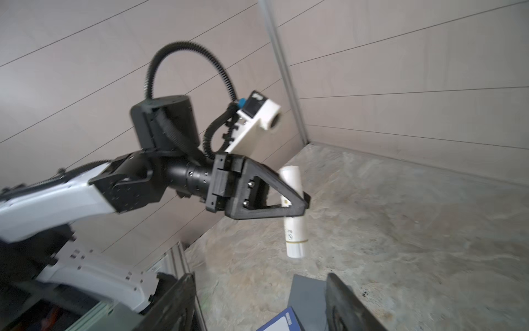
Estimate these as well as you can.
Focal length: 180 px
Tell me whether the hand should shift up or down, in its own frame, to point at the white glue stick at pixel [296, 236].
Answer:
Down.
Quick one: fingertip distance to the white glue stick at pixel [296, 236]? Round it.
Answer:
11 centimetres.
